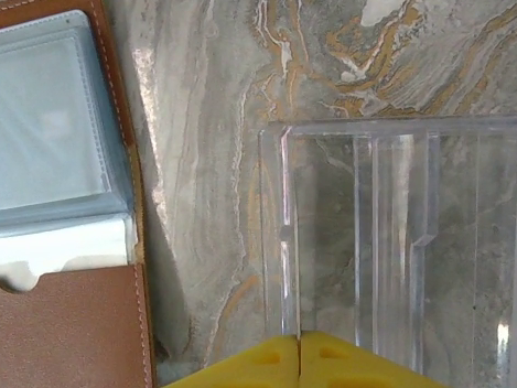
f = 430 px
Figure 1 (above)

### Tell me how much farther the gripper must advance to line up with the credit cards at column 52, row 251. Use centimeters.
Roughly 6.6 cm ahead of the tips.

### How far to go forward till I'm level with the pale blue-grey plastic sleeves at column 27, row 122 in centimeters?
7.4 cm ahead.

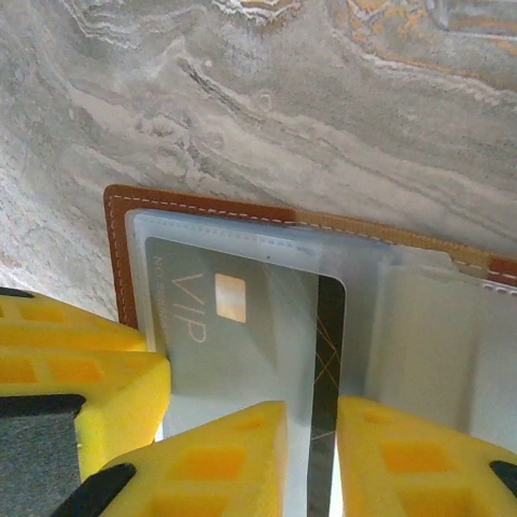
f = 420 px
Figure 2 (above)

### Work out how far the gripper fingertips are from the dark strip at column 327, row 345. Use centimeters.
About 1.7 cm straight-line.

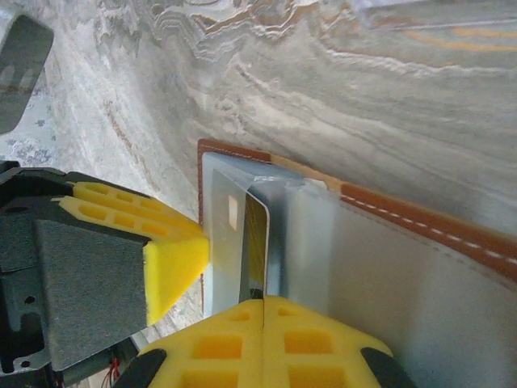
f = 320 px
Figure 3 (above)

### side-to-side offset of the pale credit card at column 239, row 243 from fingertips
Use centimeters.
For the pale credit card at column 239, row 243: 0.9 cm left.

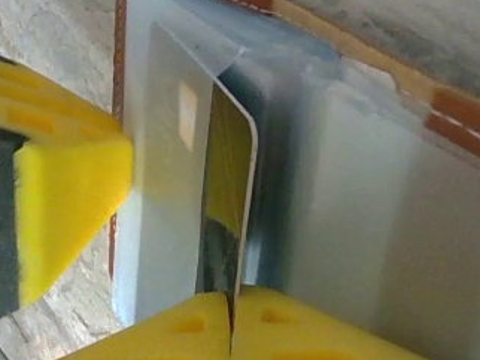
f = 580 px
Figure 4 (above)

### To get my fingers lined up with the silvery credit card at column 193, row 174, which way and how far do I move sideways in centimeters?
0.7 cm left to line up with the silvery credit card at column 193, row 174.

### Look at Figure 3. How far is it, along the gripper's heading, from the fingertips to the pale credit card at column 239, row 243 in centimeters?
3.7 cm forward.

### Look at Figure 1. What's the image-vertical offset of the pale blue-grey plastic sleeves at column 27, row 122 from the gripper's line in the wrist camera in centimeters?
Should be 3.0 cm up.

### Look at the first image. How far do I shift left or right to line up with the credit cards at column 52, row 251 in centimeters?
It's 9.1 cm left.

